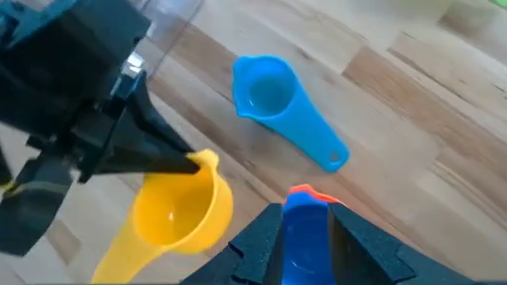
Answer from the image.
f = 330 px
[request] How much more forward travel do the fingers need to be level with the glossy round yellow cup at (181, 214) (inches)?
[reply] 5.0
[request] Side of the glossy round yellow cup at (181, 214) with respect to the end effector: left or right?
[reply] left
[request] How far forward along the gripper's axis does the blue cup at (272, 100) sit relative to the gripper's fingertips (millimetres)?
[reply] 223
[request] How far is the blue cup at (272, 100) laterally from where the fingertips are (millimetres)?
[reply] 16 left
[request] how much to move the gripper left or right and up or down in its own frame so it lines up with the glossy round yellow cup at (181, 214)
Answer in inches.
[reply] 3.4 left, 2.9 down
